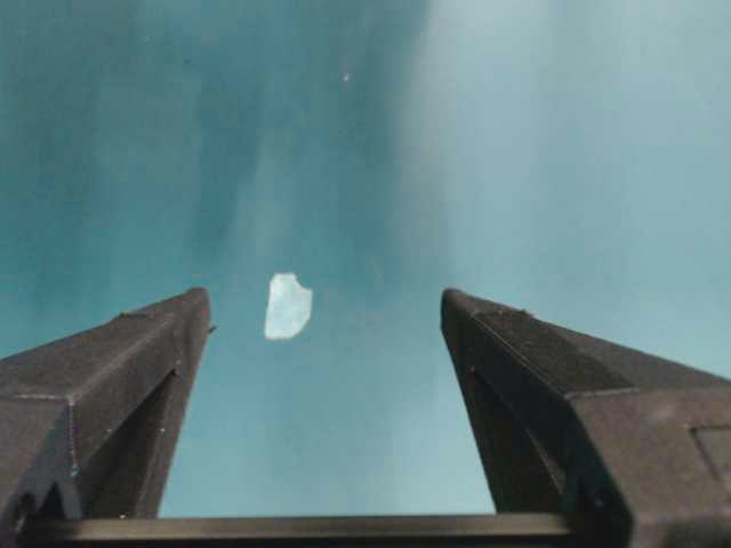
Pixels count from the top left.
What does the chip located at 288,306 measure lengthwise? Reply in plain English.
From one end to the other, the chip located at 288,306 is roughly 17 mm.
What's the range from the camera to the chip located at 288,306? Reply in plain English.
In this image, the depth of the chip located at 288,306 is roughly 189 mm.
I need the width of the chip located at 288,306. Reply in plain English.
The real width of the chip located at 288,306 is roughly 12 mm.
